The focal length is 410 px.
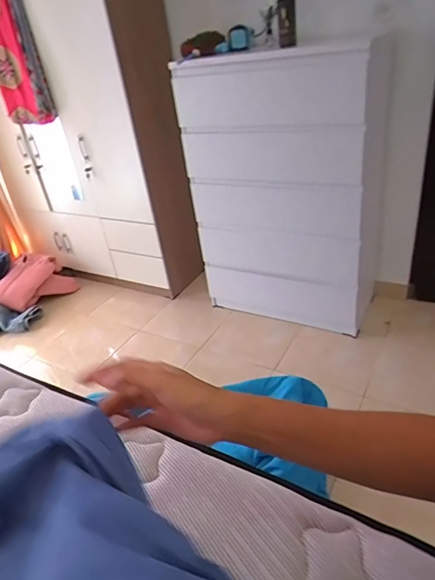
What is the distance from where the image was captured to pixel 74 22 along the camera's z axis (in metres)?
1.691

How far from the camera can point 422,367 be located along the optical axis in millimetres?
1695

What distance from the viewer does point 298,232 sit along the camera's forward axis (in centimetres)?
161.4

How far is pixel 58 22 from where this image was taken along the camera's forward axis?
67.53 inches

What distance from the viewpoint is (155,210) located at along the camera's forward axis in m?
1.931

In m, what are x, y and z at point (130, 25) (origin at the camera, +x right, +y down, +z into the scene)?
(-0.343, -1.040, 1.619)

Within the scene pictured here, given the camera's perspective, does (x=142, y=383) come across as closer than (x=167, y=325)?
Yes

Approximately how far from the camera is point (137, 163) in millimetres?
1855

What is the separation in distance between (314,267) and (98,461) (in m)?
1.450

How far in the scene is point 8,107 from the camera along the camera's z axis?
2018 millimetres

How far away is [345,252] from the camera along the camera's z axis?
5.243 ft

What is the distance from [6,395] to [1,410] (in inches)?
1.48

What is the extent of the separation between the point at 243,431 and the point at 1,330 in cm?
198.7

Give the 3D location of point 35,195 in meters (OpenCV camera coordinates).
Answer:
(-0.981, -0.510, 2.216)

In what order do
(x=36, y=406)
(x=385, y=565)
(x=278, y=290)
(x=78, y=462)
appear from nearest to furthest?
1. (x=78, y=462)
2. (x=385, y=565)
3. (x=36, y=406)
4. (x=278, y=290)

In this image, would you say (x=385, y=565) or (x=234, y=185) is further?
(x=234, y=185)

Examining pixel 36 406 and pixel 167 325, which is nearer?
pixel 36 406

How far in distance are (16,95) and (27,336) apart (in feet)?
3.833

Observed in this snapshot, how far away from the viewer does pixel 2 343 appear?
2060mm

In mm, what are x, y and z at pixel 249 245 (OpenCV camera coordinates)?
(140, -193, 1776)

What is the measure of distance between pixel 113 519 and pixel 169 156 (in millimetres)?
1693

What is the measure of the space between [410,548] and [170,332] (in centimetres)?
163.3

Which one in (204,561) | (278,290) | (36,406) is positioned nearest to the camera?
(204,561)
